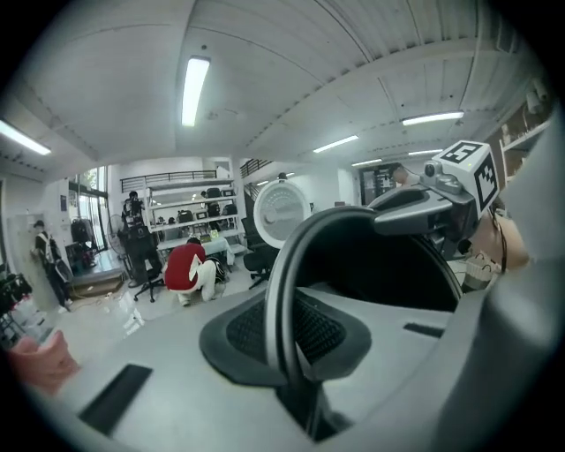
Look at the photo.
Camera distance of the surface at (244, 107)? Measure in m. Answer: Approx. 1.78 m.
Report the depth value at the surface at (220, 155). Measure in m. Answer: Approx. 3.06 m.
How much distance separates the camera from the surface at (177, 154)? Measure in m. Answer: Approx. 2.42 m.
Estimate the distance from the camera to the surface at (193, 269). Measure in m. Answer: Approx. 1.46 m.
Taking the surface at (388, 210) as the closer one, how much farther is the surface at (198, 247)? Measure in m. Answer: Approx. 1.48 m.
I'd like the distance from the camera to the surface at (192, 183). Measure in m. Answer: Approx. 2.45 m.
